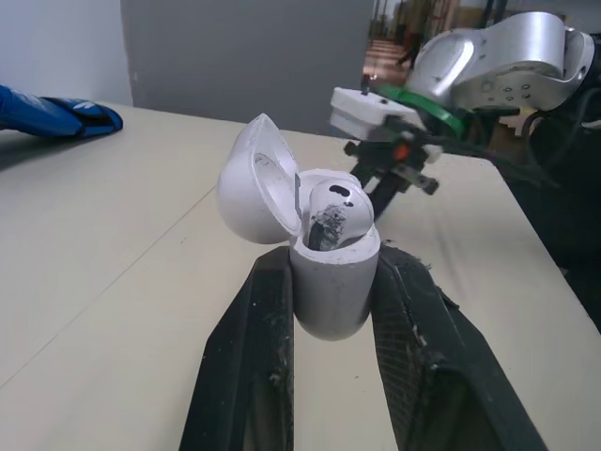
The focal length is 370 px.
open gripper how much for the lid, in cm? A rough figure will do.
2 cm
